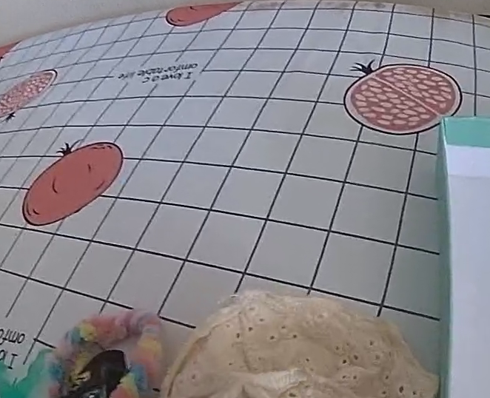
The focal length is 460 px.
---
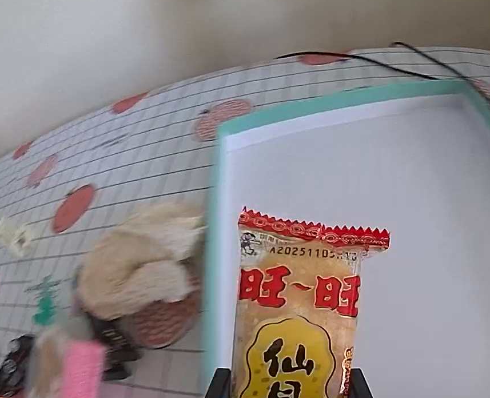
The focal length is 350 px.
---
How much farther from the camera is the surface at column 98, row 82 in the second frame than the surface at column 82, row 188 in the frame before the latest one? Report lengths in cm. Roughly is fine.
25 cm
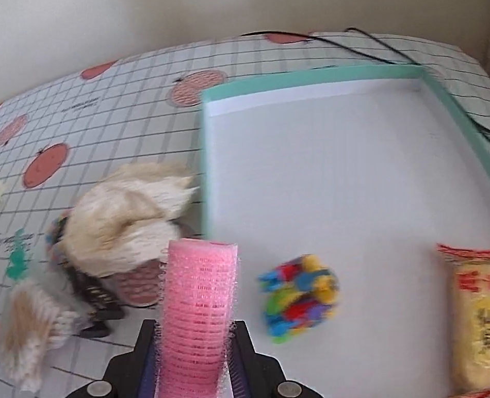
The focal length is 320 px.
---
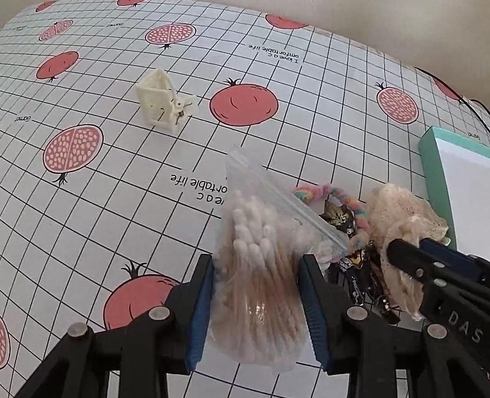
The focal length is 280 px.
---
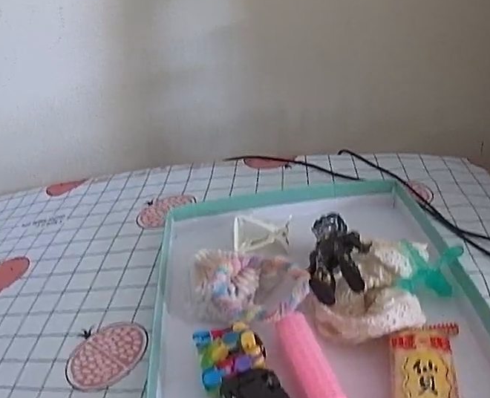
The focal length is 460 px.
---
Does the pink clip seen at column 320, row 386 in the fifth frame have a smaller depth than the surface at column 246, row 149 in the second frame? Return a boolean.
True
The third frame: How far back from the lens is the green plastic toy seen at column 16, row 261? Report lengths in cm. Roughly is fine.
26 cm
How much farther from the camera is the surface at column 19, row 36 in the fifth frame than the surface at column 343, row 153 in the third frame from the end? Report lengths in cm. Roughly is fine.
34 cm
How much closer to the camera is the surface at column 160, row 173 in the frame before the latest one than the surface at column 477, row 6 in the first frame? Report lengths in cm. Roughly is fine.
14 cm
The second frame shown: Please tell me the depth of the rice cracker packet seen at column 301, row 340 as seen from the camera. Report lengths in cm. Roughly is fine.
10 cm
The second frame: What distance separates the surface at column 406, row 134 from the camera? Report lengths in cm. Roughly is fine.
31 cm
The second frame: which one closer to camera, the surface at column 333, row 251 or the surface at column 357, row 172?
The surface at column 333, row 251
